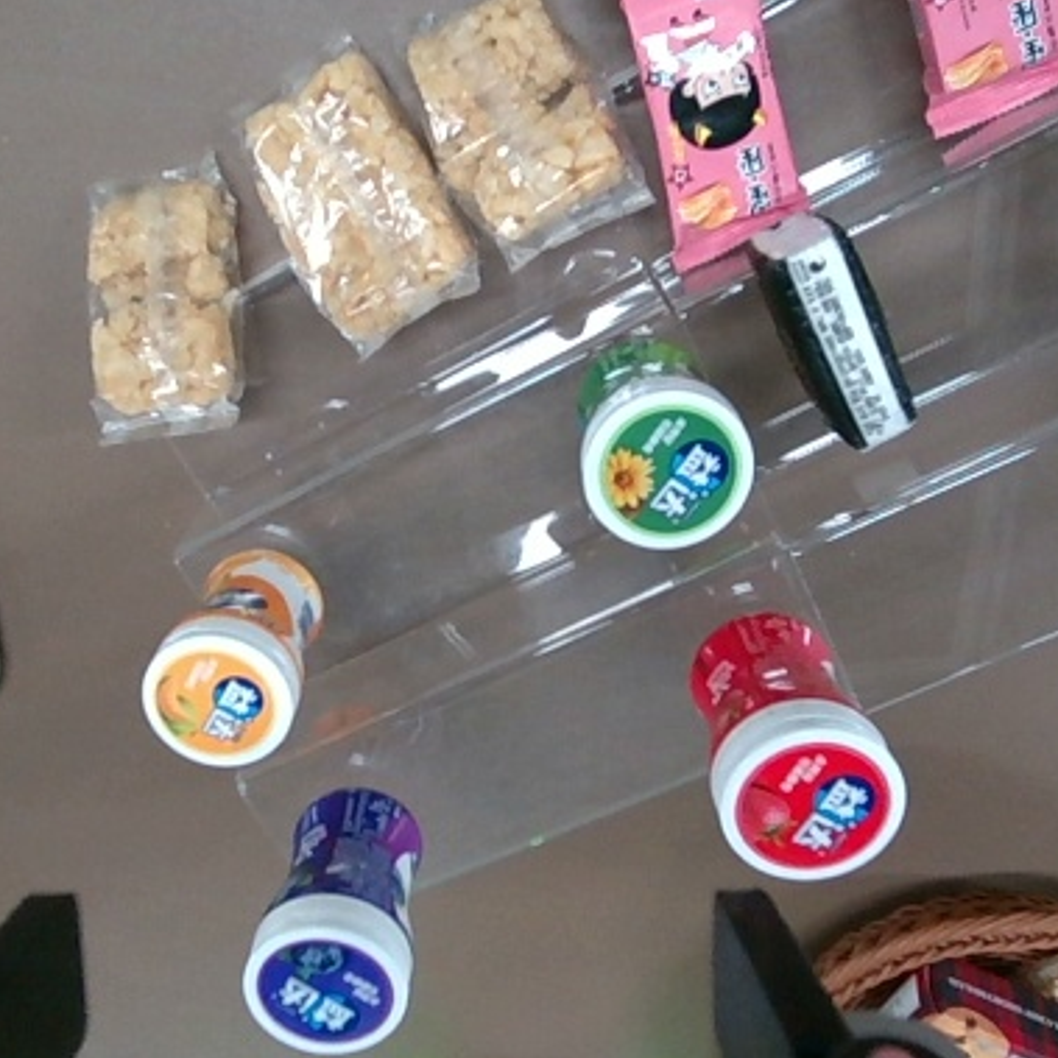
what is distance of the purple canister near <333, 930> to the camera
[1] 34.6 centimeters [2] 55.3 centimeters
1
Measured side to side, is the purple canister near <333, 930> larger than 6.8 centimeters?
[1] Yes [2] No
2
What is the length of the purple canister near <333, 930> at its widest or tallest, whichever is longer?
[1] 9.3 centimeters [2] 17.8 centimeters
1
